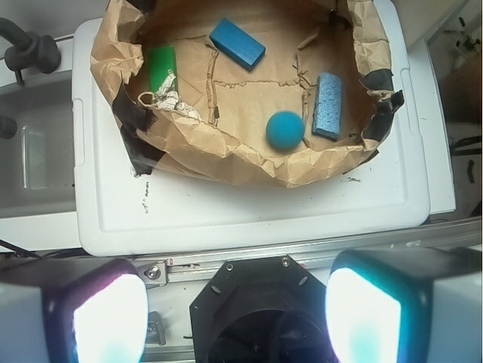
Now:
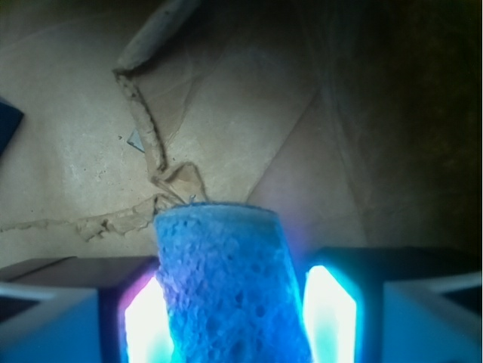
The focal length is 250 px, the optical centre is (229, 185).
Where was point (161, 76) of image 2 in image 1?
[303, 50]
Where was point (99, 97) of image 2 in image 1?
[286, 53]
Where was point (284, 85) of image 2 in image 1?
[331, 57]
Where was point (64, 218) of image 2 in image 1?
[275, 80]
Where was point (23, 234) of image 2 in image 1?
[264, 82]
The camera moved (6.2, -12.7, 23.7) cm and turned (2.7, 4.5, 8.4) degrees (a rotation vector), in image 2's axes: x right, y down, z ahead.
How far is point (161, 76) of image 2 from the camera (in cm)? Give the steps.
In image 1: (303, 50)
Lens distortion: small
Corrected for the turn = (303, 50) rotated by (-2.7, -4.5, -8.4) degrees = (262, 59)
Parallax in x = 262 − 161 = 101 px
Pixels from centre = 262 − 229 = 33 px
Depth = (focal length × move right − pixels from centre × move ahead) / parallax = (250 × 6.2 − 33 × 23.7) / 101 = (1550 − 782.1) / 101 = 767.9 / 101 = 7.6 cm
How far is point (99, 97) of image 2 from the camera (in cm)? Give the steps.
In image 1: (286, 53)
Lens distortion: small
Corrected for the turn = (286, 53) rotated by (-2.7, -4.5, -8.4) degrees = (246, 64)
Parallax in x = 246 − 99 = 147 px
Pixels from centre = 246 − 229 = 17 px
Depth = (focal length × move right − pixels from centre × move ahead) / parallax = (250 × 6.2 − 17 × 23.7) / 147 = (1550 − 402.9) / 147 = 1147.1 / 147 = 7.8 cm
